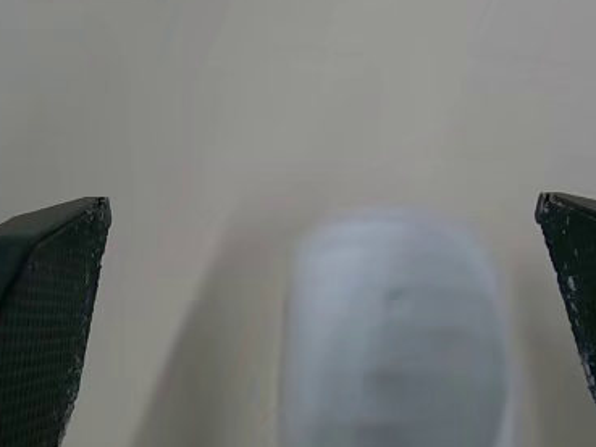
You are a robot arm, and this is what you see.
camera to pixel [422, 323] distance pls
Answer:
roughly 10.8 cm
In three-dimensional space, how far apart are pixel [63, 300] and the cover near [398, 375]?
Answer:
roughly 5.4 cm
Let me know the depth of the cover near [398, 375].
Answer:
roughly 10.4 cm
